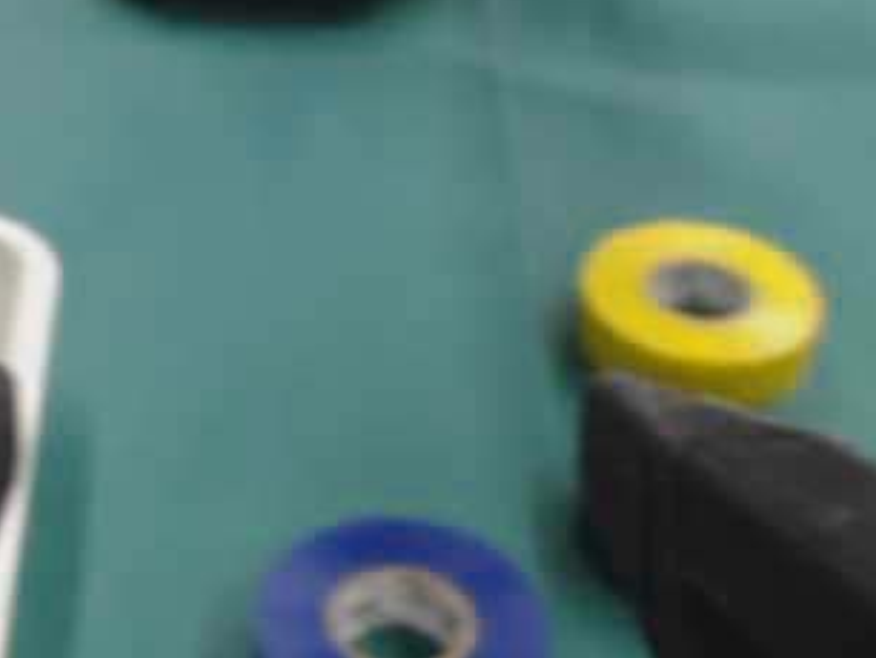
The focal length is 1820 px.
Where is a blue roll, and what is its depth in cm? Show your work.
Location: (396, 630)
Opposite edges: (256, 653), (548, 653)
Span in pixels = 548 - 256 = 292 px
Physical span: about 7.2 cm
Distance from the camera = focal length * physical span / span in pixels = 1820 * 7.2 / 292 = 44.9 cm
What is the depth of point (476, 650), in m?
0.450
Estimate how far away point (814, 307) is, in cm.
56.9
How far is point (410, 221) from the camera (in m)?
0.638
